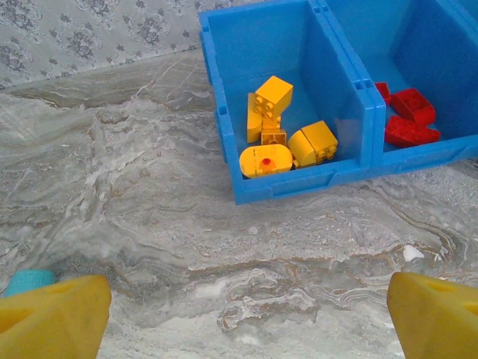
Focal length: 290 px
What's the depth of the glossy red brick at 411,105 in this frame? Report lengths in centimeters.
about 39.7 centimeters
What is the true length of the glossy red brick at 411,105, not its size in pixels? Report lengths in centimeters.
about 6.0 centimeters
